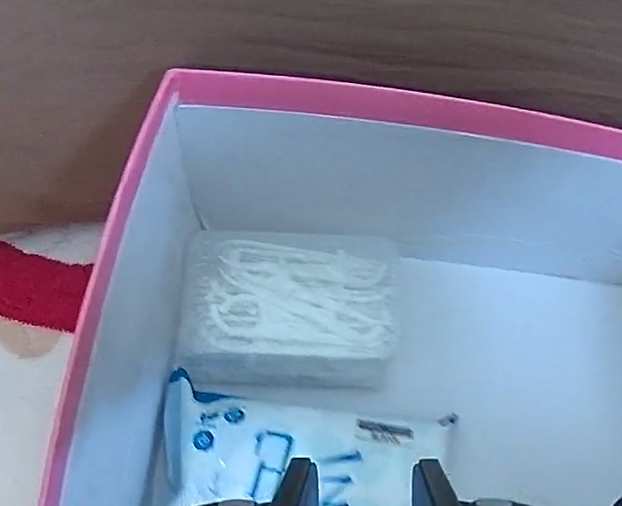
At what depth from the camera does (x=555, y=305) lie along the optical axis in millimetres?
306

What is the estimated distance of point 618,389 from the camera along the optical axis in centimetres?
28.5

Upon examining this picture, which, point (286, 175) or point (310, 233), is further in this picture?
point (310, 233)

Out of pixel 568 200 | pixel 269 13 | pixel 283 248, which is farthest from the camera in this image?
pixel 283 248

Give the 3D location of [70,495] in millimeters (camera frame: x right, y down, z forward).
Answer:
(-67, 64, 164)

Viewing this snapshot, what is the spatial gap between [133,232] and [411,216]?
0.123 m

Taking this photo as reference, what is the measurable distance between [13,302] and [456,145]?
0.208 meters

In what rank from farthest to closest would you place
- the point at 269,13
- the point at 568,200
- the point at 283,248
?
the point at 283,248, the point at 568,200, the point at 269,13

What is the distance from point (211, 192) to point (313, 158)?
49 millimetres

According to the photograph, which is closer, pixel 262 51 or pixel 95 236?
pixel 262 51

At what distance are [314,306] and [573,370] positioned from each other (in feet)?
0.409

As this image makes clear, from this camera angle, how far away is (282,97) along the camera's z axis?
23.3 cm

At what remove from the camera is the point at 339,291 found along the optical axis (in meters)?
0.281

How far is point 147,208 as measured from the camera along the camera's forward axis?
22.4cm

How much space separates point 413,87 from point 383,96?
0.027m

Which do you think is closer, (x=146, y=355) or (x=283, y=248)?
(x=146, y=355)

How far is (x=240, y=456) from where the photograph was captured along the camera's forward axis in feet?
0.786

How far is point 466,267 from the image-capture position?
312mm

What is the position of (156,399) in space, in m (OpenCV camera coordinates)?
(-0.061, 0.056, 0.253)

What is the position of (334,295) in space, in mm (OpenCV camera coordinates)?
(10, 18, 279)

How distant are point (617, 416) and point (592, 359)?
0.099 ft

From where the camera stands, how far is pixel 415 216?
28.2cm

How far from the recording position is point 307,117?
0.238m
